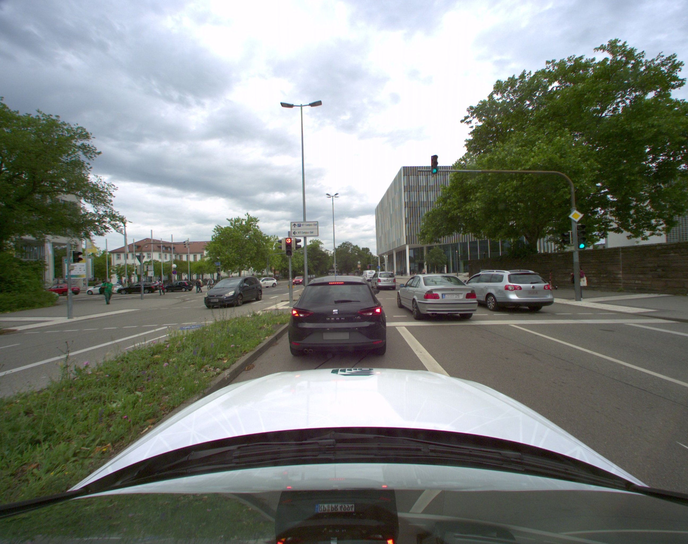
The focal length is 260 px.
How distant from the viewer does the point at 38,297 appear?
54.3 ft

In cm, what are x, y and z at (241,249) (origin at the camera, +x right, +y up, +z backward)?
(-2007, 397, -4822)

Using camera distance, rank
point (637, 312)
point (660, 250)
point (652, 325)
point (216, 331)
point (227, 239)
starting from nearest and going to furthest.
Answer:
point (216, 331) < point (652, 325) < point (637, 312) < point (660, 250) < point (227, 239)

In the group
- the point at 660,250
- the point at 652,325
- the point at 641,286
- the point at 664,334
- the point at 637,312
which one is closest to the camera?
the point at 664,334

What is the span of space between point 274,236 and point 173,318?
215 feet

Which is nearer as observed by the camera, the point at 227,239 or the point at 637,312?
the point at 637,312

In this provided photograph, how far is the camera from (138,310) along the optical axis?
14.7m

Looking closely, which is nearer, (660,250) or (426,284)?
(426,284)

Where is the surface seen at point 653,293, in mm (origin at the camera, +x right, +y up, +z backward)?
(13763, -1042, -11617)

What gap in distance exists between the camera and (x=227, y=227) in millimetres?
44595

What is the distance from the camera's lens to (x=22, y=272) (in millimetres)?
16066

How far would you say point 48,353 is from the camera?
18.9 feet

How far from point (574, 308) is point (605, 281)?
6.54m

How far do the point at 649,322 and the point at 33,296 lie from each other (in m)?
29.1

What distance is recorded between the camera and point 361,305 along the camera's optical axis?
4298 millimetres

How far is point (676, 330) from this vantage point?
597cm

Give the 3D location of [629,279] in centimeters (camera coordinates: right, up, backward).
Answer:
(1391, -43, -1274)

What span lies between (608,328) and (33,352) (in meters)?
13.9

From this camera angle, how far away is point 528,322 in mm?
7297

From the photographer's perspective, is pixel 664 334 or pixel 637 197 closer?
pixel 664 334

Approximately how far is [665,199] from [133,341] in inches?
1075

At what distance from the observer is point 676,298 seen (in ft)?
33.6

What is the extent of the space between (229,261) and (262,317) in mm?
36567
